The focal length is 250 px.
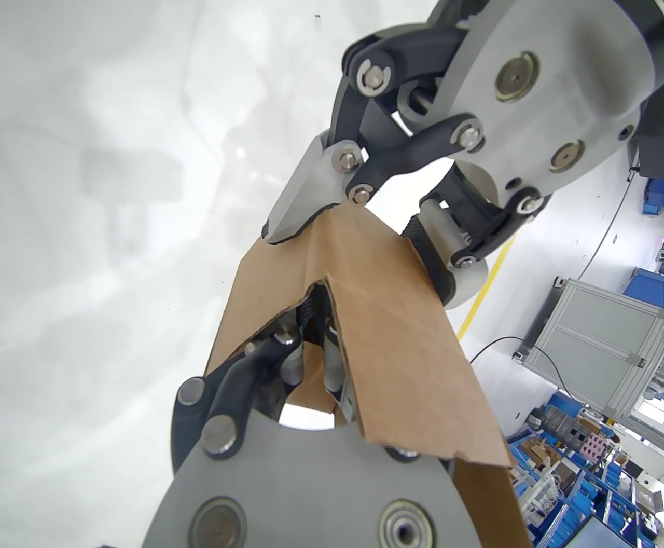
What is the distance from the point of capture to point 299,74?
0.222 metres

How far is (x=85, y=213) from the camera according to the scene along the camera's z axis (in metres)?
0.198

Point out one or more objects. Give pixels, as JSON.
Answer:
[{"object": "brown cardboard carton", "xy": [394, 337]}]

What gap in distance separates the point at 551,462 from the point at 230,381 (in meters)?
6.169

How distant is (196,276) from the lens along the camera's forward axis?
24.9cm

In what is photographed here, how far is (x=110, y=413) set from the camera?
0.261 metres

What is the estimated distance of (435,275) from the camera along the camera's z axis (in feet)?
0.438

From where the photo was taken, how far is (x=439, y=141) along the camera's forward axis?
0.074 m

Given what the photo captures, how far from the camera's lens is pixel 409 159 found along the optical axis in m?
0.079

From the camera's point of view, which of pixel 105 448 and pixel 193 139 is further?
pixel 105 448

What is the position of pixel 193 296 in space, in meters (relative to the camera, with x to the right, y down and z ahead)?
(-0.125, 0.031, 0.254)

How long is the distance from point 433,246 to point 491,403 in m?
3.679

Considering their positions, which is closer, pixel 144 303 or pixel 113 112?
pixel 113 112

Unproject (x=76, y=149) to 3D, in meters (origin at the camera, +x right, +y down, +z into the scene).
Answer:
(-0.182, -0.090, 0.182)

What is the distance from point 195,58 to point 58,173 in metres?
0.139

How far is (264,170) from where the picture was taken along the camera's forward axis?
0.240m

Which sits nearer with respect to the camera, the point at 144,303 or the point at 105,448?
the point at 144,303

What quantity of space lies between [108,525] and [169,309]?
35.1 cm
